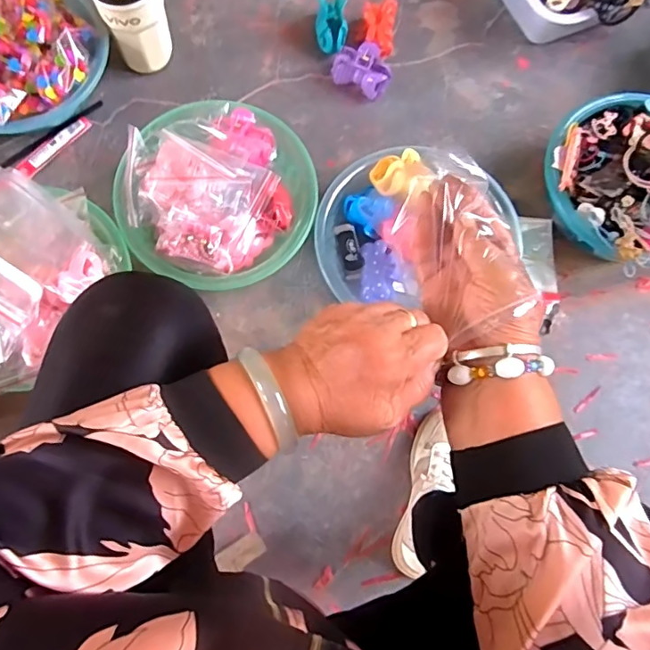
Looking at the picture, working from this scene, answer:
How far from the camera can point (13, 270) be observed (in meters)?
0.521

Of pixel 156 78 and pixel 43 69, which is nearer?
pixel 43 69

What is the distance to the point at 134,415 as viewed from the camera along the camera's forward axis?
289 millimetres

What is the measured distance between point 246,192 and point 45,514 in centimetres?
41.0

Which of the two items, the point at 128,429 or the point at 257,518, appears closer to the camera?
the point at 128,429

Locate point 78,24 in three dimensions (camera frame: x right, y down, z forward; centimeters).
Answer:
(-32.1, -39.0, 63.9)

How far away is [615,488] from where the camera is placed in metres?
0.296

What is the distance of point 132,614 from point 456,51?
81.0cm

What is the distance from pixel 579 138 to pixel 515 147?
10.5 centimetres

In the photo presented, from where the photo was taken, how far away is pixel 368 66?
70.5 centimetres

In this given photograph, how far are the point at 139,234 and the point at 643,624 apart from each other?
0.569 m

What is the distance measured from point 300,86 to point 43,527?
65.7 cm

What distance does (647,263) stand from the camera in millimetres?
603

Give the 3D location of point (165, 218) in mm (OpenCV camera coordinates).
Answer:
(-187, -124, 583)

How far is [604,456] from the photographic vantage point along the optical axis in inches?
33.44

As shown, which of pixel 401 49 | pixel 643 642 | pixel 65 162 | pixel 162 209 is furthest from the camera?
pixel 401 49

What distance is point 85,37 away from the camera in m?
0.632

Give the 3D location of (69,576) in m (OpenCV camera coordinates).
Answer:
(-0.137, 0.135, 0.264)

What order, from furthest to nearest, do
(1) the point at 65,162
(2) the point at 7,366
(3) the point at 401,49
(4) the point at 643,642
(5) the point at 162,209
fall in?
(3) the point at 401,49
(1) the point at 65,162
(5) the point at 162,209
(2) the point at 7,366
(4) the point at 643,642

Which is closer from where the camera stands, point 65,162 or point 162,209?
point 162,209

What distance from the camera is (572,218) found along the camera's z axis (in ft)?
2.137

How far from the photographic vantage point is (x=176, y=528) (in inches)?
12.10

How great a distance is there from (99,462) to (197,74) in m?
0.621
